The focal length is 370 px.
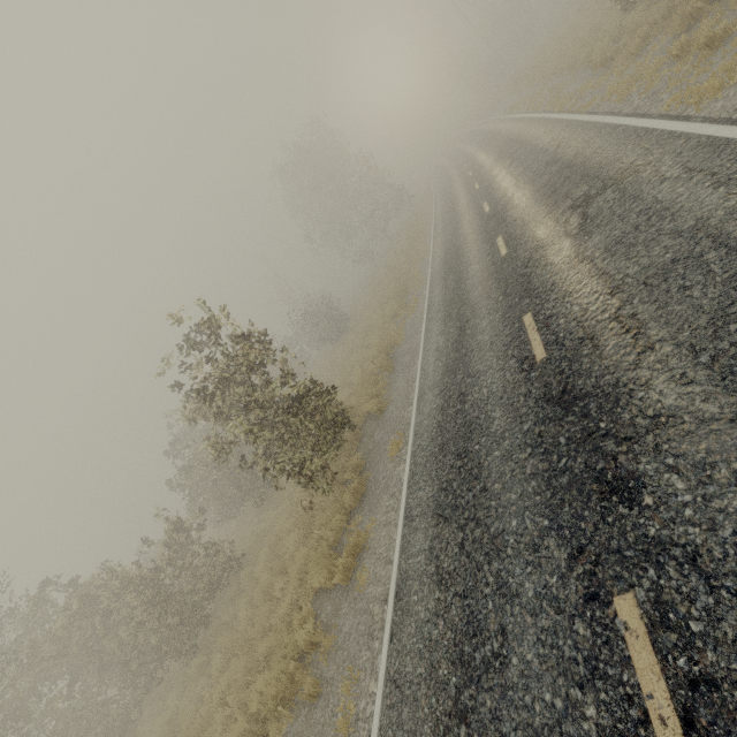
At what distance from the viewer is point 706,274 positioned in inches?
164

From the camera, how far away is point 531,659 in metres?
3.39

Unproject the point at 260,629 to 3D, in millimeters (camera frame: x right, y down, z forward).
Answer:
(-2755, 6674, 9430)

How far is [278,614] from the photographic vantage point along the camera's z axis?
920 cm

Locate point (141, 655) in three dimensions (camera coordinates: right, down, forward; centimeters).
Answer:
(-857, 1082, 1388)

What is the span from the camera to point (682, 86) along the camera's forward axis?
748 cm

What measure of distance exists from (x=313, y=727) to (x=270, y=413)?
18.6 ft

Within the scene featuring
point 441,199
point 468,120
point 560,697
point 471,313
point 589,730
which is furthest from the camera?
point 468,120

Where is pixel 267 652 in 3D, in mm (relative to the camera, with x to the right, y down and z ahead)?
(-2461, 6933, 9000)

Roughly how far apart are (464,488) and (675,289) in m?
3.77

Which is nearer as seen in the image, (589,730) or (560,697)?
(589,730)

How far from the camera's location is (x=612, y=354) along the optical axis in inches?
183

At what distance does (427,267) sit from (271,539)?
14073mm

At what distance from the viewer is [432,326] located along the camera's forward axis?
1189cm

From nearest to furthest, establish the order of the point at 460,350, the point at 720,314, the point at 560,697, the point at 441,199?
the point at 560,697
the point at 720,314
the point at 460,350
the point at 441,199

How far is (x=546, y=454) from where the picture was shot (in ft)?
15.1

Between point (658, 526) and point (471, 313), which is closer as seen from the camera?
point (658, 526)

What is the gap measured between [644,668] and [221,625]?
13430 millimetres

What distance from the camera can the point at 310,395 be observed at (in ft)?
27.9

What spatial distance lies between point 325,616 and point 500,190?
14719mm

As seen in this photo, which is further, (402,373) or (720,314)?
(402,373)

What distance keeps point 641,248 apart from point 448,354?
463 cm

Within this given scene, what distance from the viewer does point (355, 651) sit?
6.11 m
